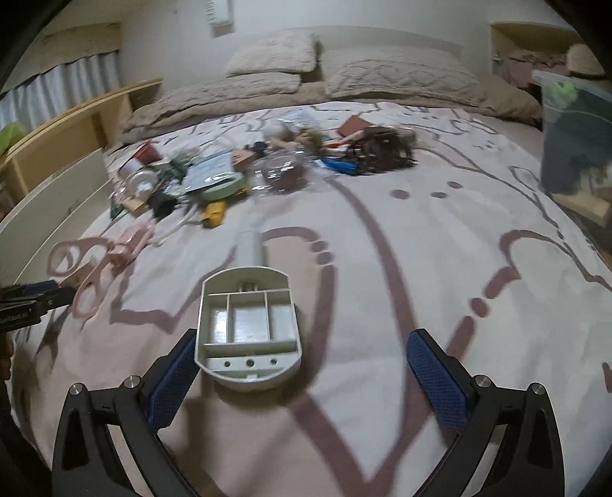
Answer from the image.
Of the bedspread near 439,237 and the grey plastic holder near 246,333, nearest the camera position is the grey plastic holder.
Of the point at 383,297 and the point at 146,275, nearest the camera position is the point at 383,297.
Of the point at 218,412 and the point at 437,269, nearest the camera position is the point at 218,412.
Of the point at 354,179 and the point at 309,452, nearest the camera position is the point at 309,452.
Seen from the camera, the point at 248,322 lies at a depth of 4.2 in.
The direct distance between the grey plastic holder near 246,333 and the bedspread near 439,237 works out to 5.9 in.
